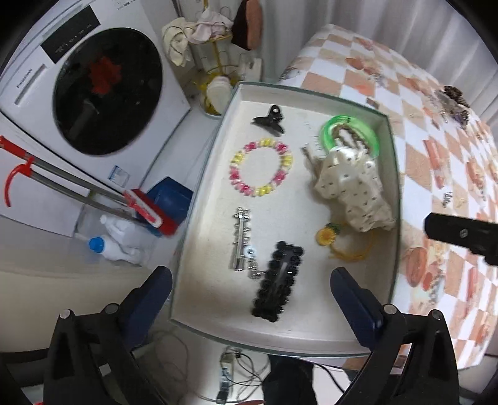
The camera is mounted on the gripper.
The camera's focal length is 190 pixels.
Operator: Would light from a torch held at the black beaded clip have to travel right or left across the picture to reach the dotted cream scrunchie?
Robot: right
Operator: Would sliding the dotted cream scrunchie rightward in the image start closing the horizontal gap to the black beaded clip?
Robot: no
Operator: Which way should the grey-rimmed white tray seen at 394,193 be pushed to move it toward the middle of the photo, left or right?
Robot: left
